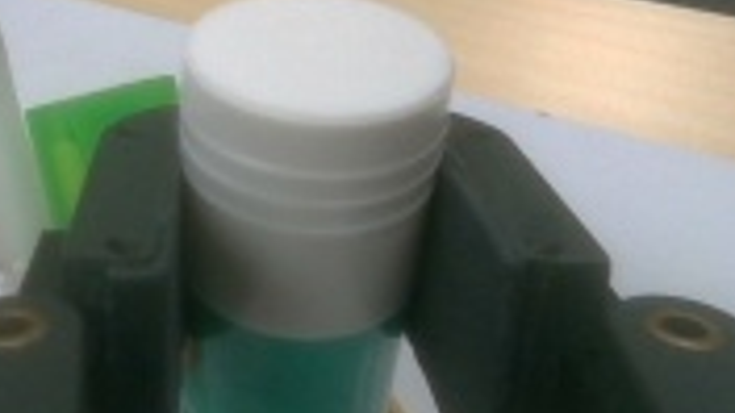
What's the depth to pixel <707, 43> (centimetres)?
35.1 cm
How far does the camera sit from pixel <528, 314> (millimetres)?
79 mm
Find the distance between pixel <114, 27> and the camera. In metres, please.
0.327 m
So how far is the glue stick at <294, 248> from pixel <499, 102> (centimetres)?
22.1 cm
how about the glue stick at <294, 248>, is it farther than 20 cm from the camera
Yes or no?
no
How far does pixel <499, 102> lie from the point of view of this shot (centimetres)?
29.8 cm
